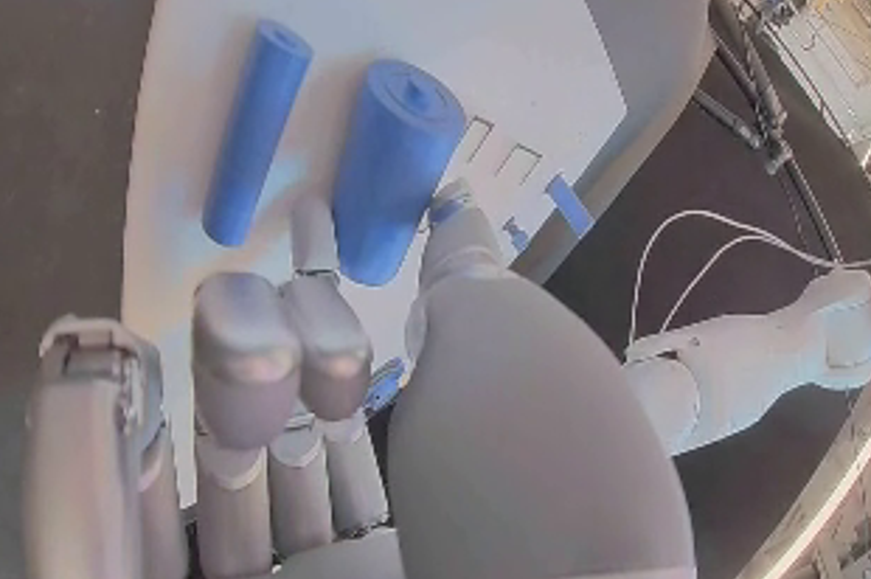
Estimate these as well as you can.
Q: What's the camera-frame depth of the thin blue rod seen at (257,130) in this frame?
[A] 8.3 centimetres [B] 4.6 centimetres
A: A
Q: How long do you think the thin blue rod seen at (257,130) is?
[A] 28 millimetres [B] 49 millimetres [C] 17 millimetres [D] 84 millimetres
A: B
